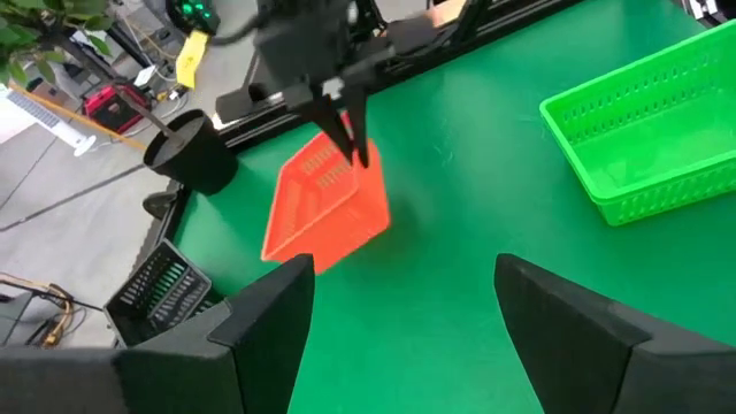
L/R offset to the red-orange basket seen at (330, 214) from the tips?
Answer: left: 44 millimeters
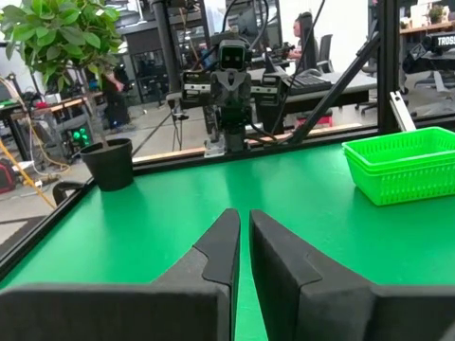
L/R offset to the bright green basket seen at (415, 167) from the tips?
Answer: right: 267 millimeters
